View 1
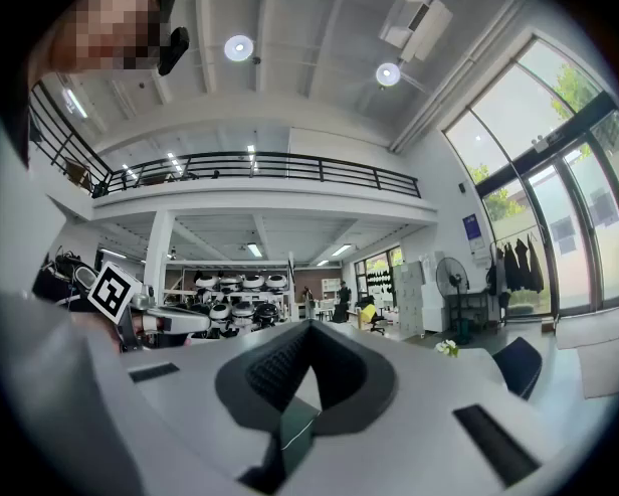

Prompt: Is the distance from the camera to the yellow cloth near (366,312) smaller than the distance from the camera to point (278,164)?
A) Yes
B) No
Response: A) Yes

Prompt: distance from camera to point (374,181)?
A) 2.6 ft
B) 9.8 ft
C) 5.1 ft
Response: B) 9.8 ft

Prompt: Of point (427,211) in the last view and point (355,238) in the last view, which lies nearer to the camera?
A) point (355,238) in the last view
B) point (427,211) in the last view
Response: B) point (427,211) in the last view

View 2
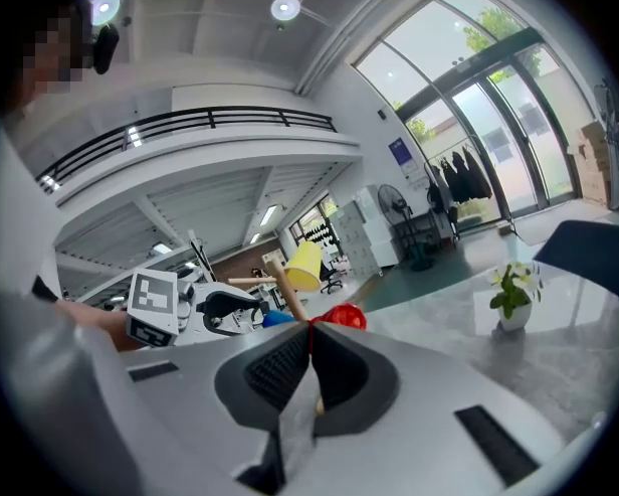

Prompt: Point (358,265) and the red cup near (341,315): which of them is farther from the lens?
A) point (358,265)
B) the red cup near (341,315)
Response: A) point (358,265)

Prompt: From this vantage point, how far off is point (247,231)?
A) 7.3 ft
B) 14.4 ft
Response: B) 14.4 ft

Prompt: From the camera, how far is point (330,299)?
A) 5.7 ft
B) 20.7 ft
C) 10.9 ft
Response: C) 10.9 ft

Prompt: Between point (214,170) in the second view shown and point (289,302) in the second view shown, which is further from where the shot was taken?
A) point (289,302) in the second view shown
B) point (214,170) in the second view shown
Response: B) point (214,170) in the second view shown

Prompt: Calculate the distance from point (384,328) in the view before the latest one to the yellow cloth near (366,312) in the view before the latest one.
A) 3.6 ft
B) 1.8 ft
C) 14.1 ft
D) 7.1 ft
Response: C) 14.1 ft

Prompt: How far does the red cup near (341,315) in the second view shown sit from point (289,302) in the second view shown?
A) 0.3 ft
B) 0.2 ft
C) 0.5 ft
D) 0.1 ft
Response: A) 0.3 ft

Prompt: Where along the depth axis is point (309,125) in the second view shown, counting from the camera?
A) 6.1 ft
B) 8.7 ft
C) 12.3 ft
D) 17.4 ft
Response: B) 8.7 ft

